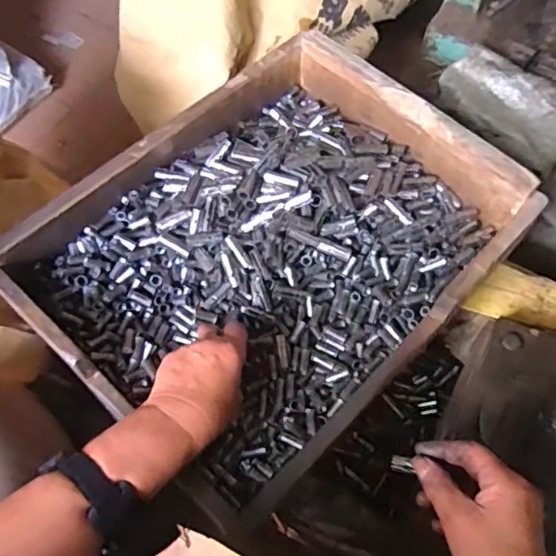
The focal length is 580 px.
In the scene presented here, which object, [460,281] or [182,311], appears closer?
[460,281]

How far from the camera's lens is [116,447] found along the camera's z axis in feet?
1.400

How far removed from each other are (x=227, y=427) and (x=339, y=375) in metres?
0.120

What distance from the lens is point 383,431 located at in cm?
69.7

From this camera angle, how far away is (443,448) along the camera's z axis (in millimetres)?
445

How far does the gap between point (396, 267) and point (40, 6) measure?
3.741 feet

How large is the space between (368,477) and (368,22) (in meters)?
0.708

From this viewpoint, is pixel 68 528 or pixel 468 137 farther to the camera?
pixel 468 137

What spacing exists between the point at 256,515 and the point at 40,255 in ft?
1.078

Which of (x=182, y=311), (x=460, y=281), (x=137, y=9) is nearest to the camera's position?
(x=460, y=281)

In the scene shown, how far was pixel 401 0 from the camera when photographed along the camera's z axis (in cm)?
97.0

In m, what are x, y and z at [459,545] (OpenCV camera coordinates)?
(0.124, 0.184, 0.387)

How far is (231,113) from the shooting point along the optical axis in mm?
661

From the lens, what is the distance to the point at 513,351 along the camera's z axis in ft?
1.882

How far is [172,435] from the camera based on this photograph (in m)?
0.440

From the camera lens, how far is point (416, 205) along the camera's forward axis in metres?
0.643

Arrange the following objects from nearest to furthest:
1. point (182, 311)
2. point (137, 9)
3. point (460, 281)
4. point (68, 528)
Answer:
1. point (68, 528)
2. point (460, 281)
3. point (182, 311)
4. point (137, 9)

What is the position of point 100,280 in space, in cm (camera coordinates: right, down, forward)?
(-18.0, 0.4, 58.4)

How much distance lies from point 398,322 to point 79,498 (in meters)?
0.344

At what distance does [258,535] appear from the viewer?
485 millimetres

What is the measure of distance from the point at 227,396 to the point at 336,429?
10.5 cm

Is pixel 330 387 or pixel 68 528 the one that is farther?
pixel 330 387

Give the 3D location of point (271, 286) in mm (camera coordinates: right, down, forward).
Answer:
(-7, 11, 611)
